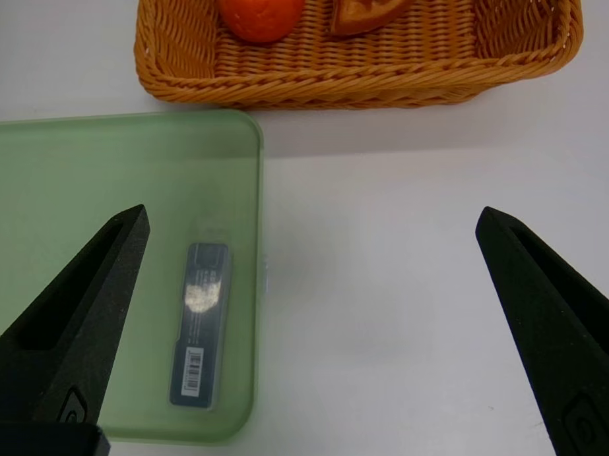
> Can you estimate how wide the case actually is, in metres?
0.032 m.
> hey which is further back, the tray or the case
The tray.
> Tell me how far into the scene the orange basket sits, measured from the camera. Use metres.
0.284 m.
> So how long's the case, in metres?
0.121 m.
